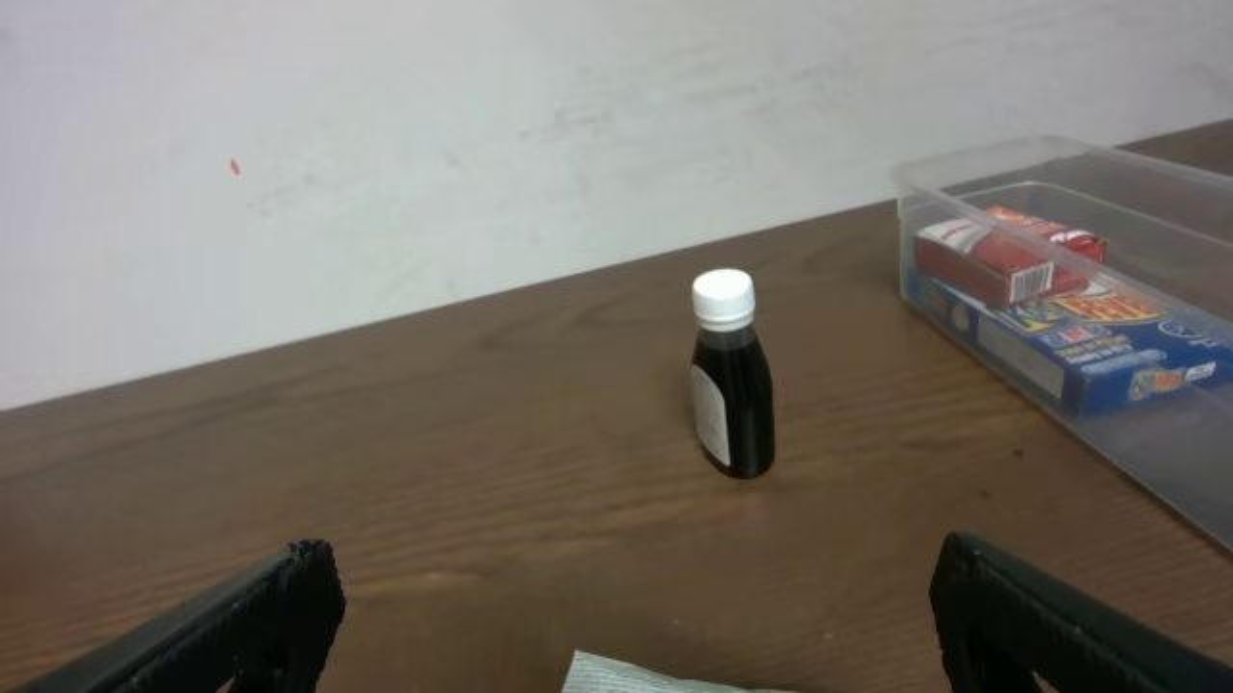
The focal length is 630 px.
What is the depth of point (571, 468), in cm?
37.7
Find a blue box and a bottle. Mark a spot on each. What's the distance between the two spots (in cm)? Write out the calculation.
Blue box: at (1102, 353), depth ~ 30.8 cm
Bottle: at (729, 374), depth ~ 31.3 cm
Gap in the image plane ~ 18.6 cm
Depth gap = 31.3 - 30.8 = 0.5 cm
Distance = sqrt(gap in the image plane**2 + depth gap**2) = sqrt(18.6**2 + 0.5**2) = 18.6 cm
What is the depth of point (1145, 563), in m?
0.263
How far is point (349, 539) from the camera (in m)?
0.357
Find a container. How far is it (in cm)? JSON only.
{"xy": [1145, 405], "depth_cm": 28.3}
